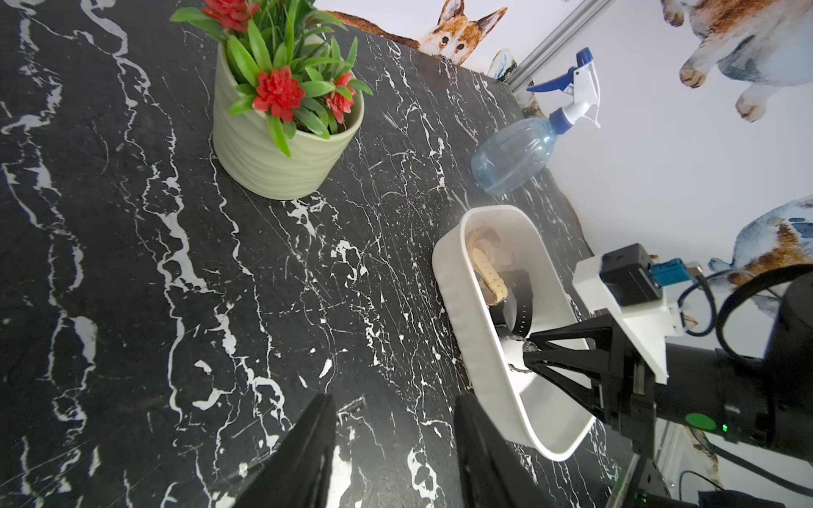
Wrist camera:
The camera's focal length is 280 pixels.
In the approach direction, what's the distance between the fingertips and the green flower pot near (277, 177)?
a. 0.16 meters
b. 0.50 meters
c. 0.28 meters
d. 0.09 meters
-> a.
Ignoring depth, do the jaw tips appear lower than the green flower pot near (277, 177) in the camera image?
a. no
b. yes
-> b.
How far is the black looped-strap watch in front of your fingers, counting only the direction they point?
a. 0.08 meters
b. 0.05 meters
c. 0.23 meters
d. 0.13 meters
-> c.
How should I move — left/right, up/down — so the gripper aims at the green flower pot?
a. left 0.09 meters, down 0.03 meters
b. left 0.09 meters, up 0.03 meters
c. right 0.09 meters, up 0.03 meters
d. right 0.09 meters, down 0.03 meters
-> b.
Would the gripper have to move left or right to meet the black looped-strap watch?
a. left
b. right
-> b.
